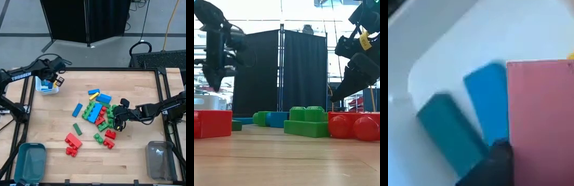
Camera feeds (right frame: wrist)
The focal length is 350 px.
nearest to cam (the spot at x=509, y=175|the spot at x=489, y=128) ... The spot at x=509, y=175.
more distant: the spot at x=508, y=1 or the thin pink bar at x=553, y=173 ... The spot at x=508, y=1.
the spot at x=443, y=80 depth ... 248 mm.
lens-to-spot at x=486, y=9 distance ... 233 mm.
depth at the spot at x=395, y=0 ... 199 mm.
camera-to-spot at x=528, y=90 distance ... 102 mm.
